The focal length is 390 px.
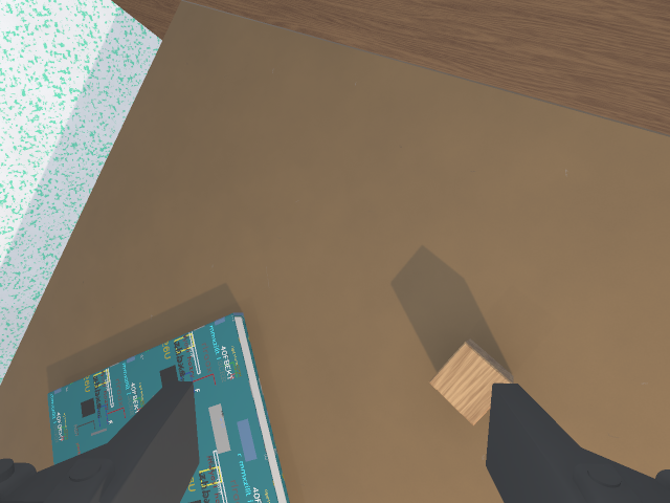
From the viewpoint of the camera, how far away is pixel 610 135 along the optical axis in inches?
9.01

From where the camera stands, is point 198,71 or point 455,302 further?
point 198,71

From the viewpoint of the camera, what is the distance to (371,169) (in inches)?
11.36

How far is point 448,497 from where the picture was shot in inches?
9.30

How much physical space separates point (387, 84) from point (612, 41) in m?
0.93

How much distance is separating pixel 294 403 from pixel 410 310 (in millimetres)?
110

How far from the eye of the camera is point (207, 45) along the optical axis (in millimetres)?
378

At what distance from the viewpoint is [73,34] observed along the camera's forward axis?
0.58 metres

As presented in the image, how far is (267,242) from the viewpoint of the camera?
31.7 cm

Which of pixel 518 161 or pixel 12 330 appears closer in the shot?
pixel 518 161

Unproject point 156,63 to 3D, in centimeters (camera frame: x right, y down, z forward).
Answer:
(-18.4, -19.4, 40.6)

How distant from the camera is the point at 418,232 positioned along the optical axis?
0.877ft

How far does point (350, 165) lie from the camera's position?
296mm

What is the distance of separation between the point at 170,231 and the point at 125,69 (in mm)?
458

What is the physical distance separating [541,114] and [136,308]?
36.4cm

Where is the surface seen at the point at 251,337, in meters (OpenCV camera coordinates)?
(-0.066, 0.068, 0.310)

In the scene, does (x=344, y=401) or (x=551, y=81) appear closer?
(x=344, y=401)

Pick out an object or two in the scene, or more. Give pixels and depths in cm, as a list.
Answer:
- block (470, 380): 21.2 cm
- book (219, 405): 29.7 cm
